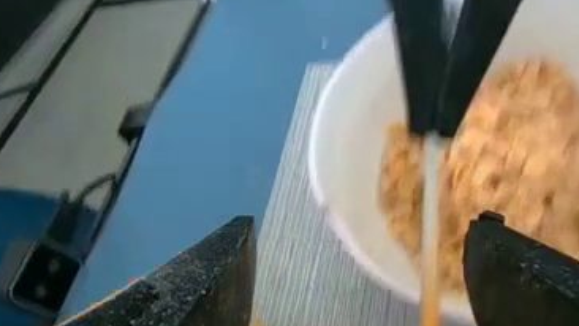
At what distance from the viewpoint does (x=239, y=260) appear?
3.46 inches

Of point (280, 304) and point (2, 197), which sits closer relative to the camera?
point (280, 304)

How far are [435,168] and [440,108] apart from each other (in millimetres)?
22

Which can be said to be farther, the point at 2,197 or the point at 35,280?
the point at 2,197

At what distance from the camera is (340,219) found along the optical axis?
0.221 meters

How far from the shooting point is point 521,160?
0.737ft

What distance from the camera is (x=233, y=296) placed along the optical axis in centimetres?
8.5

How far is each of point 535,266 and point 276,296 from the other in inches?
9.45

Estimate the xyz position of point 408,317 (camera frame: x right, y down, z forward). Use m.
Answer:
(0.063, 0.081, 0.268)

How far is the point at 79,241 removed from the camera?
37.7 centimetres

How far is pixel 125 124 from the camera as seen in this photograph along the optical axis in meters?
0.450

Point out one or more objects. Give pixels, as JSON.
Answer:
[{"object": "orange handle", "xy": [434, 303]}]

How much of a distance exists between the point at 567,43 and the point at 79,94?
1.859 meters

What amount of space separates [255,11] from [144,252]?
23.9cm

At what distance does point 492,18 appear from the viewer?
0.345 ft

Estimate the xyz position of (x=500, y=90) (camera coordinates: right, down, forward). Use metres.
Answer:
(0.111, -0.038, 0.264)

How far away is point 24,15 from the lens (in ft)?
7.438

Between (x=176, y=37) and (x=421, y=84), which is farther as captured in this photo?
(x=176, y=37)
